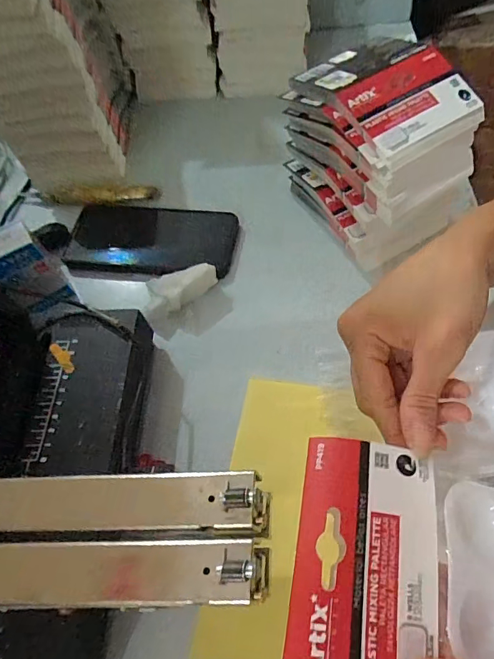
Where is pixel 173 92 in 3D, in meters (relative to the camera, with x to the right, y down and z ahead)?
(-0.087, -0.293, 0.563)

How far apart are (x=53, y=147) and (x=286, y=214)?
0.254 meters

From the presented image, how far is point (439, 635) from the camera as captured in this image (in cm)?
15.9

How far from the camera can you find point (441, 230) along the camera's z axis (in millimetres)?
402

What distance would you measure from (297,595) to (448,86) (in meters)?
0.364

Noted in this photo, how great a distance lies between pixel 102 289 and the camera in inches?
16.56

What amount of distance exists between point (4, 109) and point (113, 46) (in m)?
0.159

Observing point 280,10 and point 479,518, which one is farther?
point 280,10

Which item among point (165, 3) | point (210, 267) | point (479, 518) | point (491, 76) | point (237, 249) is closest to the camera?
point (479, 518)

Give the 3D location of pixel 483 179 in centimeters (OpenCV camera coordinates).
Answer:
(56.1, -35.1, 96.0)

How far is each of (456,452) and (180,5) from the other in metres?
0.521

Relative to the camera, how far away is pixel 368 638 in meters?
0.157

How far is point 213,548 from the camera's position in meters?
0.182

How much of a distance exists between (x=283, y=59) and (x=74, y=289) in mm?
371

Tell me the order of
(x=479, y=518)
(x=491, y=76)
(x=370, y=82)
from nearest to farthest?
(x=479, y=518)
(x=370, y=82)
(x=491, y=76)

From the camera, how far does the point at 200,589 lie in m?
0.174

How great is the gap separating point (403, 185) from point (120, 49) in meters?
0.395

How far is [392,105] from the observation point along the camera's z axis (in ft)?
1.036

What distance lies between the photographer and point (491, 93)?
2.511 ft

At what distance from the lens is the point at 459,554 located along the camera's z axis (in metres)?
0.179

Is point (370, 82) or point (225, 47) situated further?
point (225, 47)

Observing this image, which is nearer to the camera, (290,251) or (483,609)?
(483,609)

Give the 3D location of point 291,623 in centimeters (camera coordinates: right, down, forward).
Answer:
(1.8, 11.9, 16.1)
